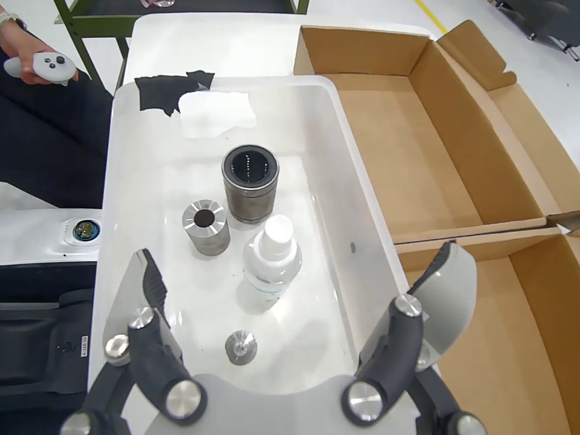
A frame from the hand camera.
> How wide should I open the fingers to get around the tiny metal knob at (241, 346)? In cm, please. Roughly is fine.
2 cm
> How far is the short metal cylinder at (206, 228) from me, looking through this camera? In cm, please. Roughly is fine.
21 cm
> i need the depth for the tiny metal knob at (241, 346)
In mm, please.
176 mm
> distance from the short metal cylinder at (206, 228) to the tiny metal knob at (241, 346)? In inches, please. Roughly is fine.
4 in
